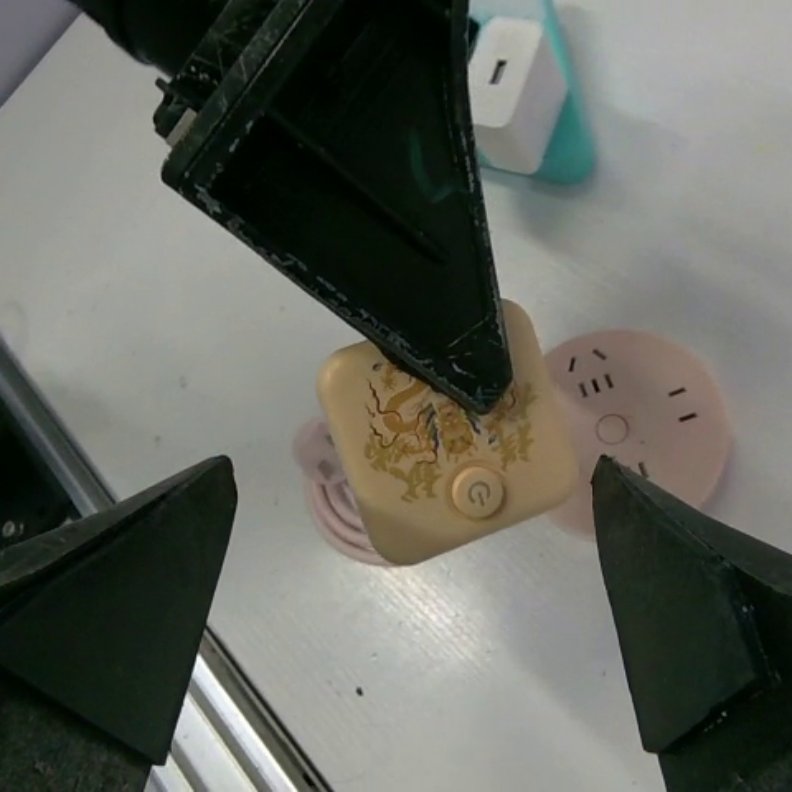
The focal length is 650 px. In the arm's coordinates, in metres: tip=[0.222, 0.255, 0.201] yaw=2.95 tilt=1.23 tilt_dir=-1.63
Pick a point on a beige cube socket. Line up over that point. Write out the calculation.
Beige cube socket: pixel (441, 477)
Spot straight below the gripper: (420, 478)
Offset right in the image ≈ 0.004 m
Offset up in the image ≈ 0.001 m
Image right, in the arm's axes = (cos(yaw), sin(yaw)) = (cos(2.95), sin(2.95)) = (-0.982, 0.190)
Image up, in the arm's axes = (-sin(yaw), cos(yaw)) = (-0.190, -0.982)
Move = offset right × image right + offset up × image up = 0.004 × (-0.982, 0.190) + 0.001 × (-0.190, -0.982) = (-0.004, 0.000) m
New position = tip + move = (0.222, 0.255) + (-0.004, 0.000) = (0.218, 0.255) m
Distance to move = √((-0.004)² + 0.000²) = 0.004 m
Already lined up (within 0.02 m)? 0.004 < 0.02, so yes
